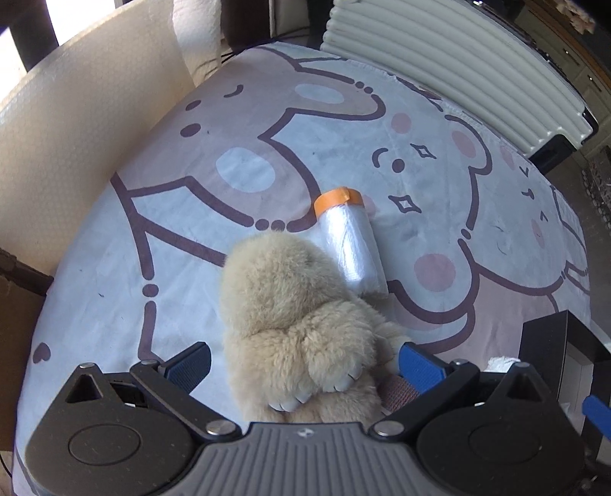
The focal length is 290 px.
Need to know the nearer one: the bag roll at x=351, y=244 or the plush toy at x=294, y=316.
the plush toy
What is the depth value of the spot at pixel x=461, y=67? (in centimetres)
29.3cm
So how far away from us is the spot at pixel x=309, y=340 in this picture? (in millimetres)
154mm
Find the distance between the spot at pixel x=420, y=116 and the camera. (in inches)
13.1in
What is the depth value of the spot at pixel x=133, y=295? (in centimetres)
21.2cm
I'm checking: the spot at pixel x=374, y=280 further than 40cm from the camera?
no
